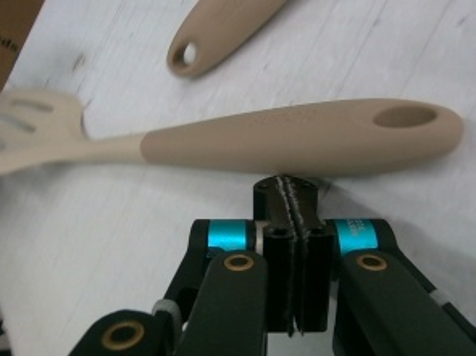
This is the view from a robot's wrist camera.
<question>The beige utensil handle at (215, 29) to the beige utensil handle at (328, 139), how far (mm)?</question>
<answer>75</answer>
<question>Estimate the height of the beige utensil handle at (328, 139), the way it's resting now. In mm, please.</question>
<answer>15</answer>
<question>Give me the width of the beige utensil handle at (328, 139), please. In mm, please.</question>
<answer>20</answer>
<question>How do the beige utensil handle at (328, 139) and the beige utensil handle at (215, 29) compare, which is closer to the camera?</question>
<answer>beige utensil handle at (328, 139)</answer>
